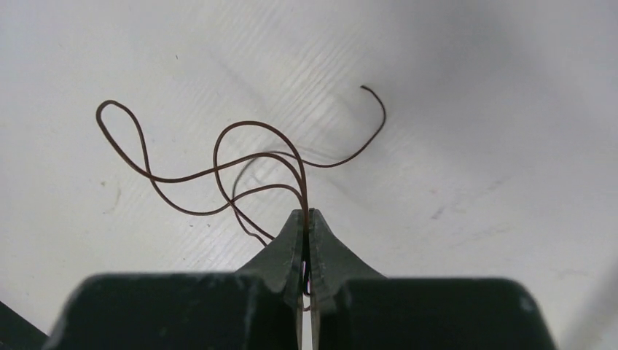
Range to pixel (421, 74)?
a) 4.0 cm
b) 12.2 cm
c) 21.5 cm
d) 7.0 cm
c
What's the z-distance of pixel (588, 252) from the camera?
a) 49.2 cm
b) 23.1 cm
b
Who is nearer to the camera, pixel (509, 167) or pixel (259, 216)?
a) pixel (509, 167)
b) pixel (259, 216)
a
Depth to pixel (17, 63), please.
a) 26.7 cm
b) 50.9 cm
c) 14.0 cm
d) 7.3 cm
a
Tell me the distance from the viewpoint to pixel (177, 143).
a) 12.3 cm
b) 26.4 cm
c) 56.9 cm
b
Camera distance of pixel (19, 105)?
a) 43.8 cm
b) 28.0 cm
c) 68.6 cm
b
